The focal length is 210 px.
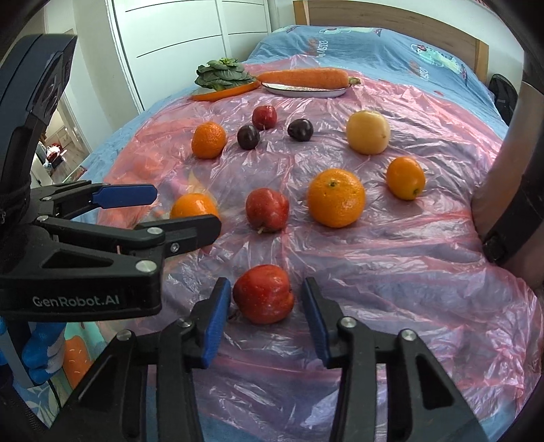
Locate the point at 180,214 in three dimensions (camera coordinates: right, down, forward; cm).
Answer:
(-6.2, -1.0, 14.5)

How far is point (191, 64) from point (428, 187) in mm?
1273

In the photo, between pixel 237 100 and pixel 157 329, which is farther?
pixel 237 100

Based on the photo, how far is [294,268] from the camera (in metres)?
0.124

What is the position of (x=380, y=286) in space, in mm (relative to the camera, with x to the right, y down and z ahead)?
(68, 34, 107)

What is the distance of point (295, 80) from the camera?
1.089 ft

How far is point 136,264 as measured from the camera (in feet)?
0.201

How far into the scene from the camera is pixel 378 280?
10.9 centimetres

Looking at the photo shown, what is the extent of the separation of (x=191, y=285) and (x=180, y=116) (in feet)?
1.073

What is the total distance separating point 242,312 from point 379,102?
0.371m

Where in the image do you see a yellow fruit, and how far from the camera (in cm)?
(367, 131), 17.6 cm

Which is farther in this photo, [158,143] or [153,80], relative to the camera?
[153,80]

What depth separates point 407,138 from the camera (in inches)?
7.49

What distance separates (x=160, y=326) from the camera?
4.29 inches

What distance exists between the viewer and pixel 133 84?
0.652 m

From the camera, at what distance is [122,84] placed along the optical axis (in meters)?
0.637

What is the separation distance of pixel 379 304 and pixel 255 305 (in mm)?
71

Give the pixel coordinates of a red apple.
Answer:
[263, 294]

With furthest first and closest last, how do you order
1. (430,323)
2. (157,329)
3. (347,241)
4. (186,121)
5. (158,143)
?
(186,121) → (158,143) → (347,241) → (157,329) → (430,323)
